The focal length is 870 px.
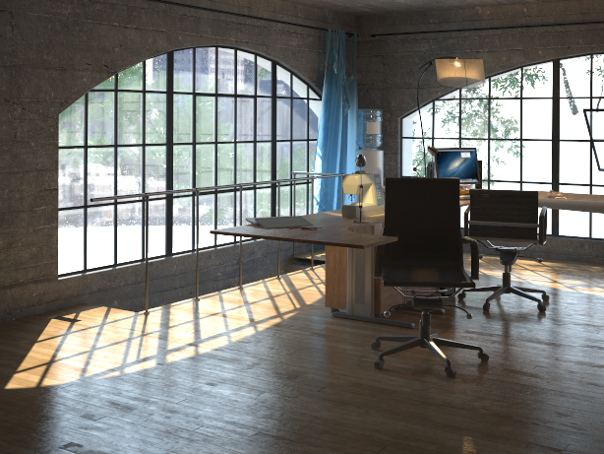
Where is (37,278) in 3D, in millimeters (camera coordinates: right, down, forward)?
(-1825, 350, 6025)

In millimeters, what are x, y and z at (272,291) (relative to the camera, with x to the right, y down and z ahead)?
(-230, 502, 6919)

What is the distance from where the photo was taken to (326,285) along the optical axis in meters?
6.13

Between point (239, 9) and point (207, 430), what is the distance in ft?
15.6

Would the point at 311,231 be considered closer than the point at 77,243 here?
Yes

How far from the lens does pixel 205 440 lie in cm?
377

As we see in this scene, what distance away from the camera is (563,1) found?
833 cm

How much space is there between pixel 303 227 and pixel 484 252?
4539 millimetres

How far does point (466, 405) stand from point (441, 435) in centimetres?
45

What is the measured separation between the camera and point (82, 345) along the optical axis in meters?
5.26

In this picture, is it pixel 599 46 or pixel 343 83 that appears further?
pixel 343 83

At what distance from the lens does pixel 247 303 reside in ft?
21.2

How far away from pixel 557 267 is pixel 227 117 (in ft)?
106

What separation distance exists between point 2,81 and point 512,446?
386cm

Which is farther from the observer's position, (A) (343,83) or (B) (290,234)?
(A) (343,83)

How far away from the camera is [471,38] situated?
8.86 meters

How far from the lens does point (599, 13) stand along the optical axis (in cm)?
816

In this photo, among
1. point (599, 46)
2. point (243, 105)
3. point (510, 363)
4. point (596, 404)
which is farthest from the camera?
point (243, 105)

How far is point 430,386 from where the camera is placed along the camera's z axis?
4.56 meters

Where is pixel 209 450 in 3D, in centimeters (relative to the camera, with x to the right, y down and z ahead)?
(-38, 90, 367)

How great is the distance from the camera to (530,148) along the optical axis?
23099mm

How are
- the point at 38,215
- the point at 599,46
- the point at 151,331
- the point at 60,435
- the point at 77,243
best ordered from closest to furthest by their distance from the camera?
the point at 60,435 → the point at 151,331 → the point at 38,215 → the point at 599,46 → the point at 77,243

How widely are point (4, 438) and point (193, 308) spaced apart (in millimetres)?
2596
